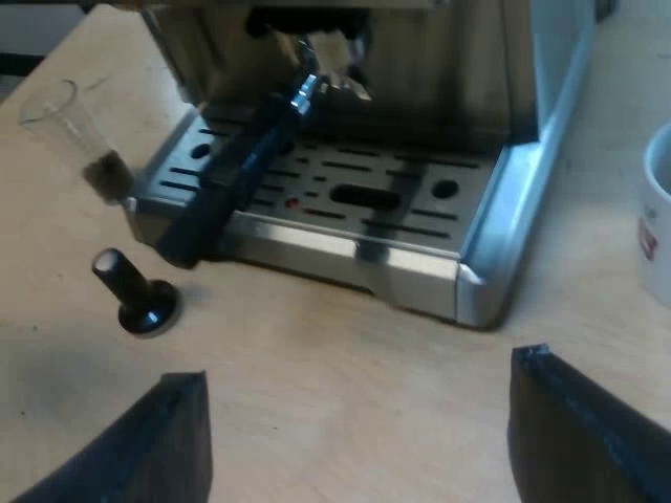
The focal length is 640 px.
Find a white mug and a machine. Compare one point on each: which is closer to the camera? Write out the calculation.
White mug: at (655, 220), depth: about 37.0 cm
Machine: at (314, 252), depth: about 45.6 cm
Comparison: 37.0 < 45.6
Answer: white mug
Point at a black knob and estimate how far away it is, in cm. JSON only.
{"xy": [136, 293], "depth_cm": 49.2}
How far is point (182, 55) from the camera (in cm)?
52.6
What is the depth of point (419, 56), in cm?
43.8
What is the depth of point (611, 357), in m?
0.403
